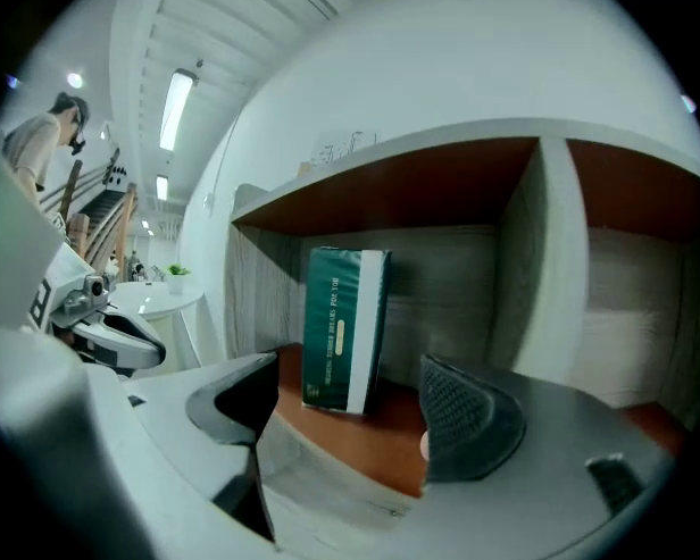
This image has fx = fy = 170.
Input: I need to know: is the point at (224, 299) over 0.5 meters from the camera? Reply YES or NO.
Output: NO
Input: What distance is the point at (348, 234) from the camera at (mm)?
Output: Roughly 257 millimeters from the viewpoint.
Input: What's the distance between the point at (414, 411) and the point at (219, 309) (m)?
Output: Looks like 0.836 meters.
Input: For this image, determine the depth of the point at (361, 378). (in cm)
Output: Close to 13.9 centimeters.
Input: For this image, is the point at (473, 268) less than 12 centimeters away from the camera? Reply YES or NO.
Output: NO
